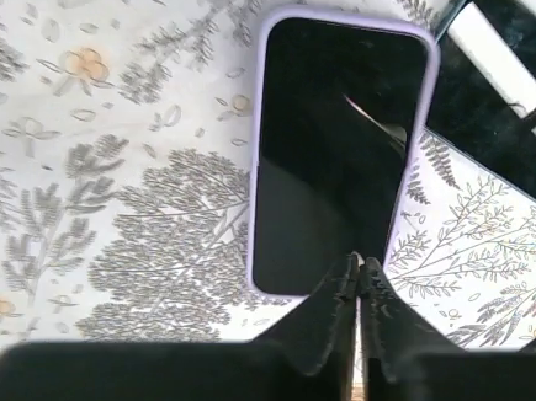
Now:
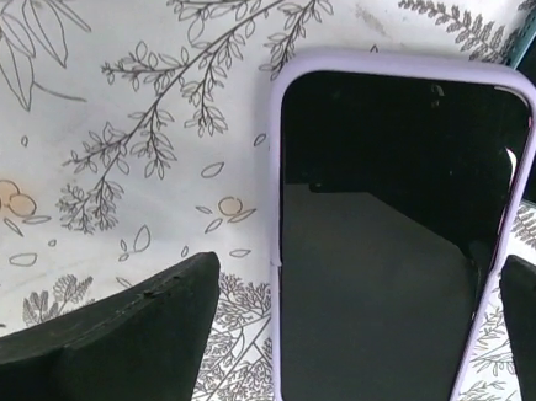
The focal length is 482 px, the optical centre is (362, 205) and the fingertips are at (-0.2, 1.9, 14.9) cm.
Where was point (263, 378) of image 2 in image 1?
[231, 260]
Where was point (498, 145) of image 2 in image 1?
[410, 76]
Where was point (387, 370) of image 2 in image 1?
[328, 256]
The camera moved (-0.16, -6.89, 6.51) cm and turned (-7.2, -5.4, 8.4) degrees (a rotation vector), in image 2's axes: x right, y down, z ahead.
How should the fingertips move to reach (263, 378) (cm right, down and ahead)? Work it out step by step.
Same point in image 1: (231, 260)
Lens distortion: small
Corrected for the turn = (231, 260) rotated by (7.2, 5.4, -8.4) degrees = (284, 214)
Parallax in y = 214 - 378 = -164 px
Pixels from centre = 214 - 205 = 9 px
Depth = (focal length × move down - pixels from centre × move ahead) / parallax = (482 × (-6.89) - 9 × 6.51) / (-164) = (-3320.98 - 58.59) / (-164) = -3379.57 / (-164) = 20.6 cm
Right of the camera = (x - centre x) × depth / focal length = (263 - 362) × 20.6 / 482 = -4.2 cm
Down from the camera = (y - centre y) × depth / focal length = (378 - 205) × 20.6 / 482 = 7.4 cm
Offset = (right, down, depth) - fingertips = (-4.2, 7.4, 20.6) - (-0.2, 1.9, 14.9) = (-4.0, 5.5, 5.7) cm
Would closing now pinch that exact spot? no
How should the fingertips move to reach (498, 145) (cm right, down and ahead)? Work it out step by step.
Same point in image 1: (410, 76)
Lens distortion: small
Corrected for the turn = (410, 76) rotated by (7.2, 5.4, -8.4) degrees = (434, -3)
Parallax in y = -3 - 145 = -148 px
Pixels from centre = -3 - 205 = -208 px
Depth = (focal length × move down - pixels from centre × move ahead) / parallax = (482 × (-6.89) - (-208) × 6.51) / (-148) = (-3320.98 - (-1354.08)) / (-148) = -1966.9 / (-148) = 13.3 cm
Right of the camera = (x - centre x) × depth / focal length = (498 - 362) × 13.3 / 482 = 3.8 cm
Down from the camera = (y - centre y) × depth / focal length = (145 - 205) × 13.3 / 482 = -1.7 cm
Offset = (right, down, depth) - fingertips = (3.8, -1.7, 13.3) - (-0.2, 1.9, 14.9) = (4.0, -3.6, -1.6) cm
Would closing now pinch that exact spot? no
